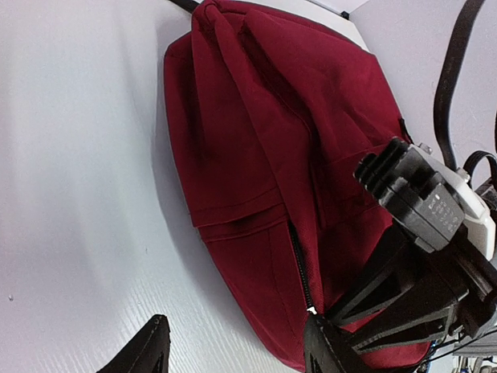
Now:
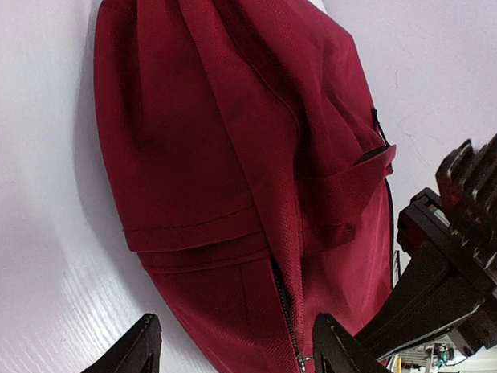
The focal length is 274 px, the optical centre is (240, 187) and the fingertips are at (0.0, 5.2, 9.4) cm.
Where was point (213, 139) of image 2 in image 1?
[250, 146]
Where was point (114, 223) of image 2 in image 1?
[183, 218]
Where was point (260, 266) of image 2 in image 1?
[281, 228]
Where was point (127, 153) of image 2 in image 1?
[195, 162]
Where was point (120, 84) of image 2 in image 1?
[188, 114]
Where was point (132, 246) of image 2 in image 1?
[194, 223]
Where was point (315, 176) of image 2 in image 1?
[325, 164]
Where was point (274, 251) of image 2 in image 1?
[291, 215]
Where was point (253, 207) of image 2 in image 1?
[276, 187]
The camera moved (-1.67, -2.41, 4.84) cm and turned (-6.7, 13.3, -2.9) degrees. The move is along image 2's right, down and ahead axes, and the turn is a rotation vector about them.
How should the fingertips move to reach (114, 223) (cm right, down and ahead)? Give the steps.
Same point in image 1: (183, 218)
Lens distortion: significant, but it mostly cancels in the depth
With the camera's turn undone = (183, 218) rotated by (6.7, -13.3, 2.9) degrees = (112, 182)
Disparity in y = 182 - 223 = -41 px
Pixels from centre = 182 - 187 = -5 px
Depth = (focal length × move down - pixels from centre × move ahead) / disparity = (274 × (-2.41) - (-5) × 4.84) / (-41) = (-660.34 - (-24.2)) / (-41) = -636.14 / (-41) = 15.5 cm
Right of the camera ≈ -7.7 cm
Down from the camera ≈ 2.3 cm
From the fingertips = (right, down, depth) - fingertips = (-7.7, 2.3, 15.5) - (0.0, 5.2, 9.4) = (-7.7, -2.9, 6.1) cm
If I closed now, would that point be between the fingertips? no
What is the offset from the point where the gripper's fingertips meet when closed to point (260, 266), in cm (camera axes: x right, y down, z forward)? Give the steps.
Same point in image 1: (281, 228)
Lens distortion: small
With the camera's turn undone = (281, 228) rotated by (6.7, -13.3, 2.9) degrees = (216, 196)
Disparity in y = 196 - 266 = -70 px
Pixels from centre = 196 - 187 = 9 px
Depth = (focal length × move down - pixels from centre × move ahead) / disparity = (274 × (-2.41) - 9 × 4.84) / (-70) = (-660.34 - 43.56) / (-70) = -703.9 / (-70) = 10.1 cm
Right of the camera = (x - centre x) × depth / focal length = (260 - 240) × 10.1 / 274 = 0.7 cm
Down from the camera = (y - centre y) × depth / focal length = (266 - 187) × 10.1 / 274 = 2.9 cm
From the fingertips = (right, down, depth) - fingertips = (0.7, 2.9, 10.1) - (0.0, 5.2, 9.4) = (0.7, -2.3, 0.7) cm
If I closed now, would that point be between the fingertips? no
